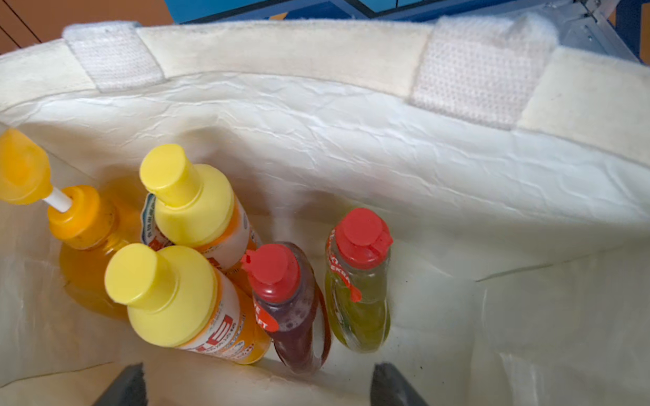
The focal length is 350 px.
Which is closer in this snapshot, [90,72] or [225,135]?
[90,72]

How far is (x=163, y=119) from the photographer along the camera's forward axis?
0.664 ft

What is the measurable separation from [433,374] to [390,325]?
0.050 metres

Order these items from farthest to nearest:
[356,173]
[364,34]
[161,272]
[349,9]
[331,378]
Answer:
[349,9] → [331,378] → [356,173] → [161,272] → [364,34]

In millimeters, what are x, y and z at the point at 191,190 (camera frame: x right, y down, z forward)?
(-78, -7, 196)

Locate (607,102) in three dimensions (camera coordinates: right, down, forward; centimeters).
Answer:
(8.6, -3.0, 12.8)

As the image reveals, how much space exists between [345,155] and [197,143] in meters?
0.101

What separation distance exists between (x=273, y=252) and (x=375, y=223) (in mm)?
57

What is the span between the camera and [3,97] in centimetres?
15.7

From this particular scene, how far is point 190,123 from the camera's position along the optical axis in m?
0.208

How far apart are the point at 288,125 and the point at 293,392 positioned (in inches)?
10.09

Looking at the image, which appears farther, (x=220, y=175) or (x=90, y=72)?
(x=220, y=175)

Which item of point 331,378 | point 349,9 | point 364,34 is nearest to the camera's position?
point 364,34

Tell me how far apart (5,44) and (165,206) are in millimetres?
505

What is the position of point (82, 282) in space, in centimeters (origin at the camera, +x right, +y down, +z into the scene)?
(-16.1, 5.0, 21.3)

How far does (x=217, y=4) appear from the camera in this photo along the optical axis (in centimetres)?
47.2

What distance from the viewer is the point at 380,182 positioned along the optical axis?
0.706 ft

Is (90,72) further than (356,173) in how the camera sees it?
No

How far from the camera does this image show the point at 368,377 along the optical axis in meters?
0.355

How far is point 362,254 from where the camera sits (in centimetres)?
20.0

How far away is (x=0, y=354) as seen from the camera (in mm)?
163

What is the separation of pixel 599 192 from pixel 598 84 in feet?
0.139

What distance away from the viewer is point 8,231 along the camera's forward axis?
0.172 meters
